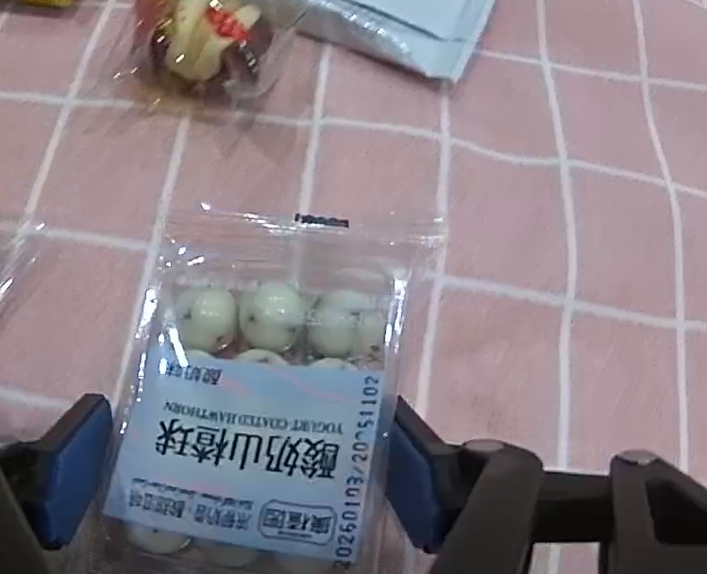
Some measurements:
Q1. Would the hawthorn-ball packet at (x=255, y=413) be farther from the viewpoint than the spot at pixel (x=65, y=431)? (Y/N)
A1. Y

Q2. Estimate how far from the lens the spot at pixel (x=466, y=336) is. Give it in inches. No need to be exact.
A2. Approximately 7 in.

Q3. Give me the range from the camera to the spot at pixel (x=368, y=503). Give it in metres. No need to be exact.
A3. I'd say 0.12 m.

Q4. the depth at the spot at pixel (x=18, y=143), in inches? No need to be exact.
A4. Around 7 in.

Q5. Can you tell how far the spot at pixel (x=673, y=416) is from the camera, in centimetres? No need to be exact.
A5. The camera is 18 cm from the spot at pixel (x=673, y=416).

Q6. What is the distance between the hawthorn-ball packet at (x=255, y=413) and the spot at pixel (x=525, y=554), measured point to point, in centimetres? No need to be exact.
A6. I'd say 7 cm.

